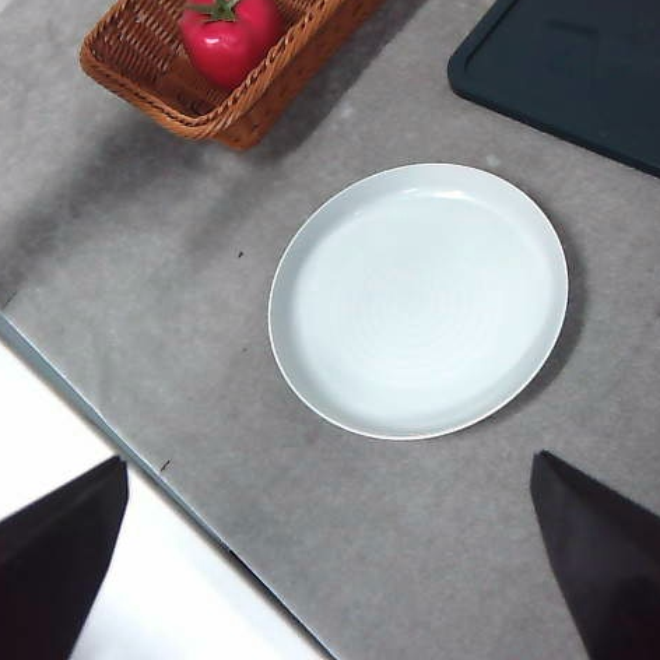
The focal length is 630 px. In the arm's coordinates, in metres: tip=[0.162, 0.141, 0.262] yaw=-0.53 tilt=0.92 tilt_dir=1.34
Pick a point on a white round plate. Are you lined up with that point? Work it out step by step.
White round plate: pixel (420, 295)
Going straight down, the gripper lands at: (501, 590)
Offset right in the picture ≈ -0.027 m
Offset up in the picture ≈ 0.171 m
Picture right, in the arm's axes = (cos(yaw), sin(yaw)) = (cos(-0.53), sin(-0.53)) = (0.863, -0.506)
Picture up, in the arm's axes = (-sin(yaw), cos(yaw)) = (0.506, 0.863)
Move = offset right · picture right + offset up · picture up = -0.027 · (0.863, -0.506) + 0.171 · (0.506, 0.863) = (0.063, 0.161) m
Goal = tip + move = (0.162, 0.141) + (0.063, 0.161) = (0.225, 0.302) m
Distance to move = √(0.063² + 0.161²) = 0.173 m
Lined up (within 0.02 m)? 0.173 ≥ 0.02, so no
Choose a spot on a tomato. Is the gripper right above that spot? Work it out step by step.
Tomato: pixel (230, 27)
Going straight down, the gripper lands at: (501, 590)
Offset right in the picture ≈ -0.134 m
Offset up in the picture ≈ 0.371 m
Picture right, in the arm's axes = (cos(yaw), sin(yaw)) = (cos(-0.53), sin(-0.53)) = (0.863, -0.506)
Picture up, in the arm's axes = (-sin(yaw), cos(yaw)) = (0.506, 0.863)
Move = offset right · picture right + offset up · picture up = -0.134 · (0.863, -0.506) + 0.371 · (0.506, 0.863) = (0.072, 0.388) m
Goal = tip + move = (0.162, 0.141) + (0.072, 0.388) = (0.234, 0.529) m
Distance to move = √(0.072² + 0.388²) = 0.395 m
Lined up (within 0.02 m)? 0.395 ≥ 0.02, so no
